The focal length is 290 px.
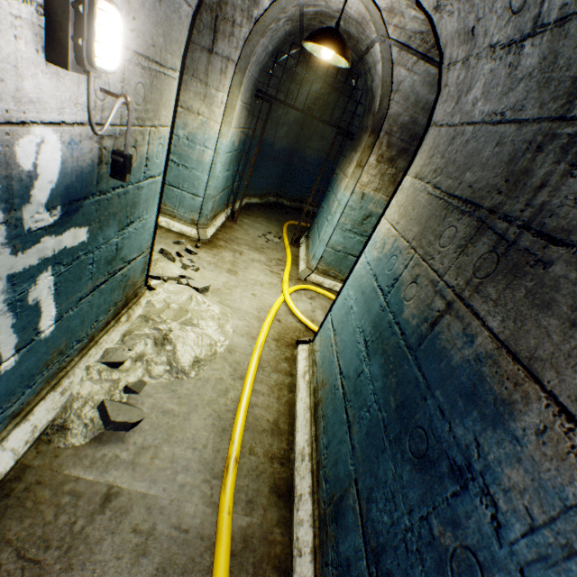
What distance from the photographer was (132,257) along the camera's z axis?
2.19 m

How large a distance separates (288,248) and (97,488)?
4.30 metres

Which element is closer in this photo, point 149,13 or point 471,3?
point 149,13

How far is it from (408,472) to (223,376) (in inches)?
65.5

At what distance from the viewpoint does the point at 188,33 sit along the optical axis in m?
1.84

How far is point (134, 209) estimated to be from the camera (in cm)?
196

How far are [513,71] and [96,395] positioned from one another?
281 cm

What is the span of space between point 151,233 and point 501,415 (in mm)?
2510

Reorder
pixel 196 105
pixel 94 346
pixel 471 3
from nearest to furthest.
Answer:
pixel 471 3, pixel 94 346, pixel 196 105

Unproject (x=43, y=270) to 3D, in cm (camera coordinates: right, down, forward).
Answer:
(-111, -8, 131)

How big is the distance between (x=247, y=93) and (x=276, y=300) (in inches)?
113

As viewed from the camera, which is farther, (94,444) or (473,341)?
(94,444)

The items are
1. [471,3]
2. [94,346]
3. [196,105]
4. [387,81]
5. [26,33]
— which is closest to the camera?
[26,33]

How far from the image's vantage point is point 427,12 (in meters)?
1.96

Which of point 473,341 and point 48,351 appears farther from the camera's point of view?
point 48,351

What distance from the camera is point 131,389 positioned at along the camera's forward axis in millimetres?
1988

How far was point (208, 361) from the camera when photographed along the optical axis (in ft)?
8.18

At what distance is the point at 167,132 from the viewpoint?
2.02m

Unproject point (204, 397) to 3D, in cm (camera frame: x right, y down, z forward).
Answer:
(-64, 83, 220)

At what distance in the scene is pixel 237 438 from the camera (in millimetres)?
1959

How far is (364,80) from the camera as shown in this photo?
13.4ft

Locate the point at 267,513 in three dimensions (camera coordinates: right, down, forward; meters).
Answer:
(-0.13, 1.34, 1.71)

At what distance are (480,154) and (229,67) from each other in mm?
3226
